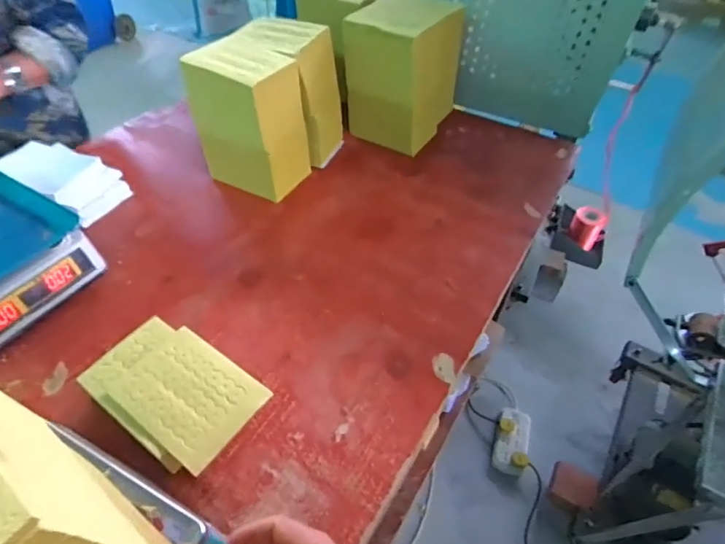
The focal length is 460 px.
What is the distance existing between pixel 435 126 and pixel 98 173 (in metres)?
0.673

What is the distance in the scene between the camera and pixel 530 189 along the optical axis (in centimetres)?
102.6

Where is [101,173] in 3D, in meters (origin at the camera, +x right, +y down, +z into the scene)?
(-0.453, -0.172, 0.803)

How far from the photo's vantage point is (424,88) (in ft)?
2.959

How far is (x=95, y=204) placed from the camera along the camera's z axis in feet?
2.642

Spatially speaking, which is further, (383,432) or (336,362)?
(336,362)

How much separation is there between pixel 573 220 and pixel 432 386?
1432 mm

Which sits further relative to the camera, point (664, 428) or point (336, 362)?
point (664, 428)

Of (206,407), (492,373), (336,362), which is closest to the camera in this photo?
(206,407)

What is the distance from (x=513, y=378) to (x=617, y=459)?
0.597 metres

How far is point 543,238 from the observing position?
177.8cm

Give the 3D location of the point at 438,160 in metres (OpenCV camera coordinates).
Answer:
(0.156, -0.227, 0.942)

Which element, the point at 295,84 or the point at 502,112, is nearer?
the point at 295,84

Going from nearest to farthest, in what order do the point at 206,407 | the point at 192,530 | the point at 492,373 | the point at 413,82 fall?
the point at 192,530
the point at 206,407
the point at 413,82
the point at 492,373

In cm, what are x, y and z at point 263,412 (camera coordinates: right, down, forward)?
(-12.6, 17.8, 58.7)

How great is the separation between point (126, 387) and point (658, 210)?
32.04 inches

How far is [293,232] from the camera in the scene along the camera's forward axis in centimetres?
81.0

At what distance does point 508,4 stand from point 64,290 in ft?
3.279

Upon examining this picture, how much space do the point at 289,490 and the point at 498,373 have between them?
145.7 cm

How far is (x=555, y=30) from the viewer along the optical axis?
38.16 inches

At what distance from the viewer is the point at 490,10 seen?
0.998m

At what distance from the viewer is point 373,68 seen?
35.44 inches

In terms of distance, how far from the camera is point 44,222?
2.188 ft
